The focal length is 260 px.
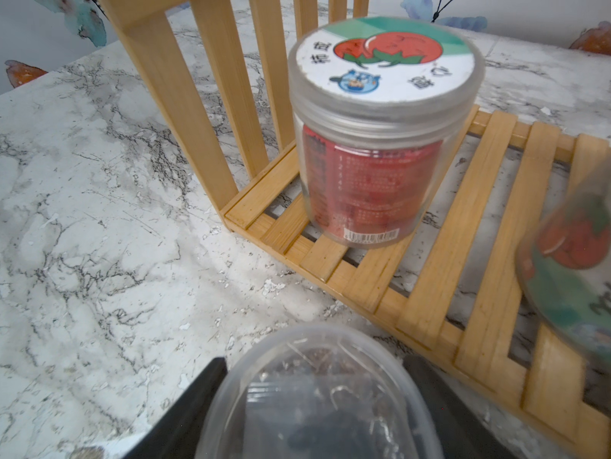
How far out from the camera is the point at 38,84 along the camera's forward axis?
354mm

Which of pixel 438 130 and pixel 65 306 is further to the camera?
pixel 65 306

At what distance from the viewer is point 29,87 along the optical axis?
1.156 feet

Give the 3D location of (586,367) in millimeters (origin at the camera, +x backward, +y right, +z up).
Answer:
(-119, 133, -61)

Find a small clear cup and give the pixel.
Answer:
(318, 397)

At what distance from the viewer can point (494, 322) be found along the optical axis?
132 millimetres

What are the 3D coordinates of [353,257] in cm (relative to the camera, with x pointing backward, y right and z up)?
(-17.5, 3.3, -1.8)

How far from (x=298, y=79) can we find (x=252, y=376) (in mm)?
108

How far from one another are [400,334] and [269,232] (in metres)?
0.10

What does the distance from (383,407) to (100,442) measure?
150 mm

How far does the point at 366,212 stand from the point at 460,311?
0.270 ft

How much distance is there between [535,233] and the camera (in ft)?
0.45

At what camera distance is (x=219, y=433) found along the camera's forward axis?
8.2cm

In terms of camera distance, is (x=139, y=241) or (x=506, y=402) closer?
(x=506, y=402)

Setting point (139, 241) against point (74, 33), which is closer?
point (139, 241)

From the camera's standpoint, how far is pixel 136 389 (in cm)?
14.7

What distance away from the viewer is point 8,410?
0.480 feet

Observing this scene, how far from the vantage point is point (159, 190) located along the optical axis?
0.751 feet
